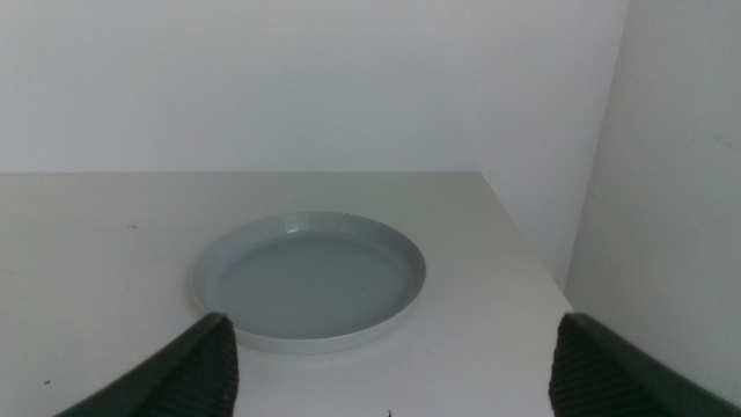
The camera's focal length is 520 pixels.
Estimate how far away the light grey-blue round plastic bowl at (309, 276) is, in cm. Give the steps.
Actual size ≈ 18.3 cm
Edge pixels: (191, 282), (423, 282)
Size in the image = 423 − 191 = 232 px
Depth = focal length × actual size ÷ size in the image = 520 × 18.3 ÷ 232 = 41.0 cm
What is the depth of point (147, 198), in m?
0.575
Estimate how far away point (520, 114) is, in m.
0.629
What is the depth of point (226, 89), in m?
0.593
